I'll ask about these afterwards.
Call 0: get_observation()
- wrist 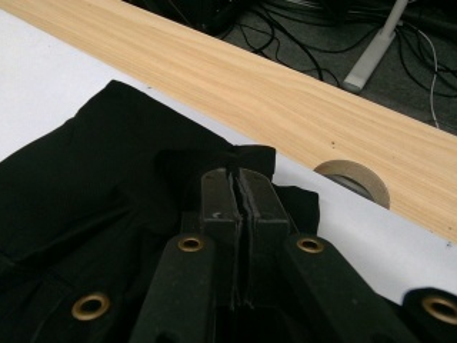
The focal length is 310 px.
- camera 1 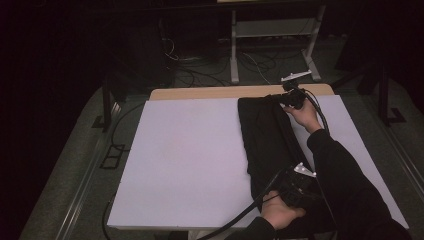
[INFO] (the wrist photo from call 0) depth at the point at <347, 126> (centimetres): 23.1
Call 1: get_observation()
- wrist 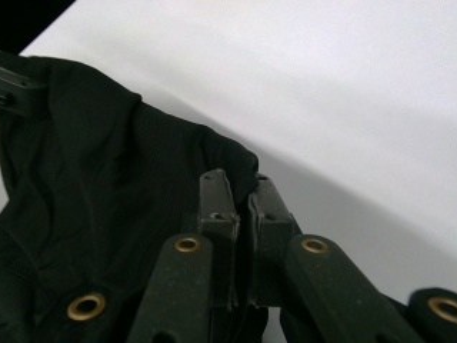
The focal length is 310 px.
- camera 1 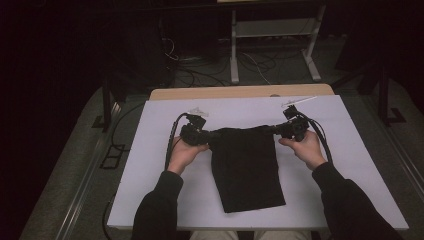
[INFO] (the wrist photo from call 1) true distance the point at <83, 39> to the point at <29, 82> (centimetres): 24.0
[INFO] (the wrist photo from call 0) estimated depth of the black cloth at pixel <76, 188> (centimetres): 15.7
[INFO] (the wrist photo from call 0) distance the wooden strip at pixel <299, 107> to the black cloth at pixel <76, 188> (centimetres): 16.7
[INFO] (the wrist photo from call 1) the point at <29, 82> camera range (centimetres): 16.9
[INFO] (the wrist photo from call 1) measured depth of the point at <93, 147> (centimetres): 16.8
